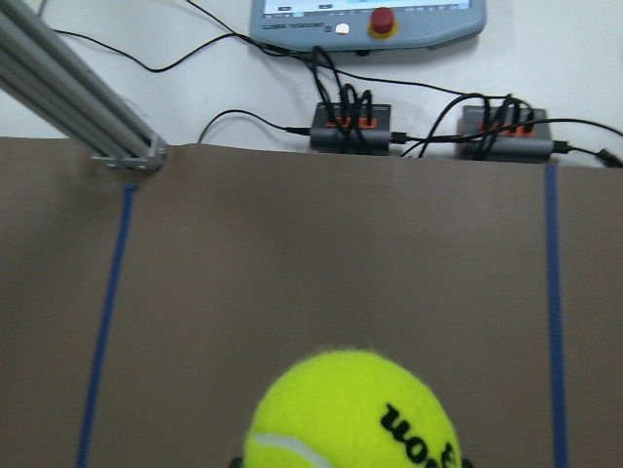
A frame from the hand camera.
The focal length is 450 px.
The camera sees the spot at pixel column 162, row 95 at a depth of 57.9 centimeters.
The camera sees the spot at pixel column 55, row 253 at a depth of 41.7 centimeters.
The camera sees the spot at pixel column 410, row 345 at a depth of 37.1 centimeters.
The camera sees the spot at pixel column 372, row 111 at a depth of 52.0 centimeters.
